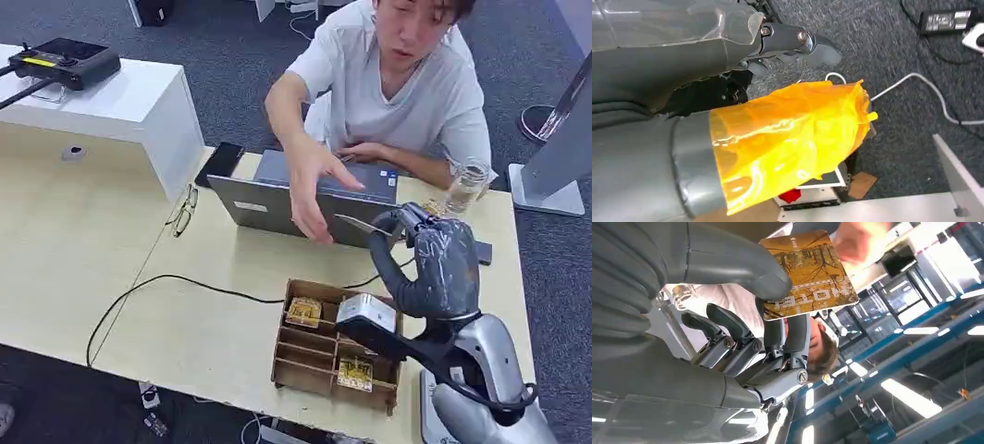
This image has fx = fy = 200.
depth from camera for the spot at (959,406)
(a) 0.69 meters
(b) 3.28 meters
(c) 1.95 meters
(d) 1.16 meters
(c) 1.95 meters
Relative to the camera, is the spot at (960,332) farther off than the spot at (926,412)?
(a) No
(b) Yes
(b) Yes
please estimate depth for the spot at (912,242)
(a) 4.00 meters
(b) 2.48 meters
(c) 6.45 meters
(b) 2.48 meters
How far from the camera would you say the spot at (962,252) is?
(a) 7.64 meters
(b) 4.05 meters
(b) 4.05 meters
